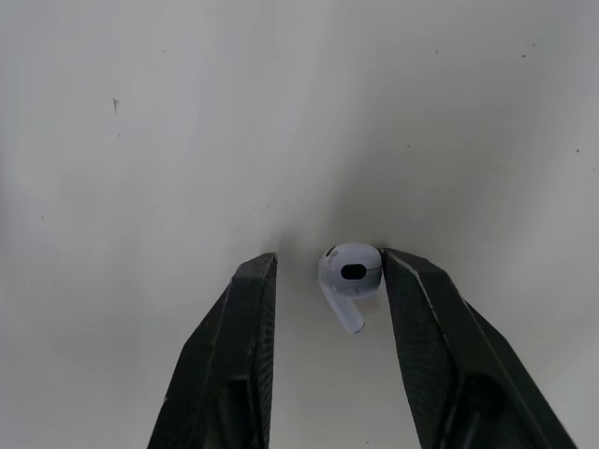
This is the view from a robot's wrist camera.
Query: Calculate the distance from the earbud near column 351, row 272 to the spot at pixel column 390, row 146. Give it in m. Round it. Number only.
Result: 0.04
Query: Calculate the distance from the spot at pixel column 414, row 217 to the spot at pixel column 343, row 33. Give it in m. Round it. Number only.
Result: 0.05
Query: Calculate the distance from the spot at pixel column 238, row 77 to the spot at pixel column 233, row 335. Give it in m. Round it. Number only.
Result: 0.06
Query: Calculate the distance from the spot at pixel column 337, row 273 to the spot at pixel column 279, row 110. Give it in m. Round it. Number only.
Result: 0.05
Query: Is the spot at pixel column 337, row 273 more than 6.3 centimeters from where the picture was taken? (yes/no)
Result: yes
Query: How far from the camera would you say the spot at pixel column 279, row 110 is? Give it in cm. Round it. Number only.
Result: 9
